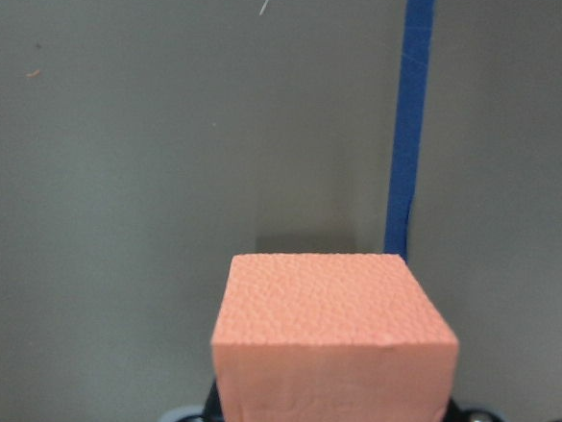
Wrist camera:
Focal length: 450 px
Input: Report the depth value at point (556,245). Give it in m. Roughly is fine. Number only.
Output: 0.17
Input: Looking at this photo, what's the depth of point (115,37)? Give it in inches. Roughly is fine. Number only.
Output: 6
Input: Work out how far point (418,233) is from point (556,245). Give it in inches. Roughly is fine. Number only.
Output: 2
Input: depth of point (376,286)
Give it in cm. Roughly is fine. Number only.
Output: 13
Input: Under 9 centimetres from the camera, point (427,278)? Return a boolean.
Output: false
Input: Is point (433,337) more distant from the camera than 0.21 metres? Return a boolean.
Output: false
